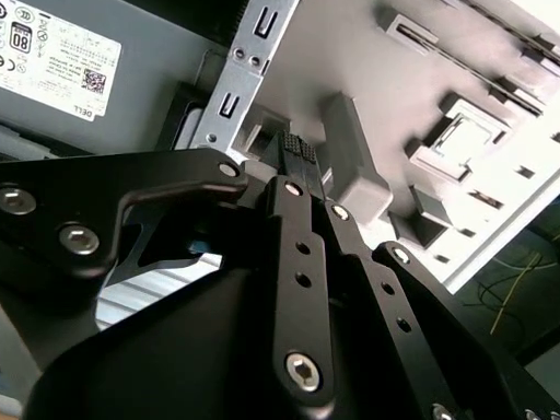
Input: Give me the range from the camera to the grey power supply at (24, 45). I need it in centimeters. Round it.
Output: 18 cm
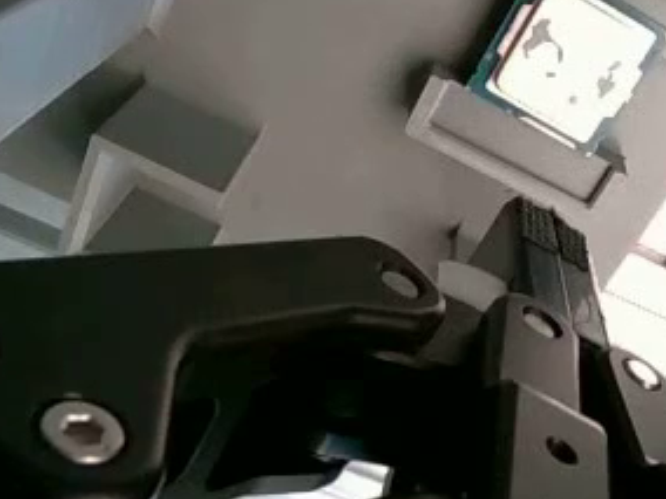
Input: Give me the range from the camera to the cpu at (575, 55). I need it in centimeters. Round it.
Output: 23 cm
